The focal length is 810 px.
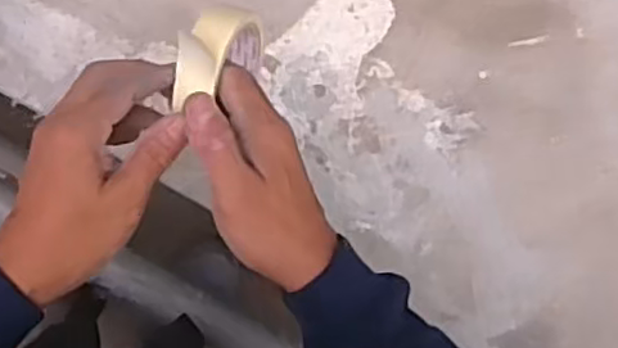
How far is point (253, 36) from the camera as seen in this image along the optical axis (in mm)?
537

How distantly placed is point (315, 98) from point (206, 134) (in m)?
0.289

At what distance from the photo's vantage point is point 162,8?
0.672m

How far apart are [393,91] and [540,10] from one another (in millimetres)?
154

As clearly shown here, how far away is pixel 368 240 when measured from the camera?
27.97 inches

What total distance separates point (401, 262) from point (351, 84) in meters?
0.158

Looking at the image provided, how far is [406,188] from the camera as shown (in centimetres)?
71.6

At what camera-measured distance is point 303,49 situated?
698 millimetres

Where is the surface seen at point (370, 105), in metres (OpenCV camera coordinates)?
(0.052, -0.060, 0.710)

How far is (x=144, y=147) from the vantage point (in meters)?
0.435

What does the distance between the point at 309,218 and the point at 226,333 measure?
0.359 m

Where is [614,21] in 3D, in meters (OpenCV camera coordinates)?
(0.270, -0.137, 0.744)

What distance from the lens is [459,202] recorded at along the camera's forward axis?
0.726 meters

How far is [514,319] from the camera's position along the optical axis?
73.5 cm

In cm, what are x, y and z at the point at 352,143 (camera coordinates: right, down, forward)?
(3.7, -2.7, 70.9)

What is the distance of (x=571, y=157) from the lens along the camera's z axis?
29.20 inches

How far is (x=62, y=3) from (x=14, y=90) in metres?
0.083

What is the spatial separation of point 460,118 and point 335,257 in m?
0.299
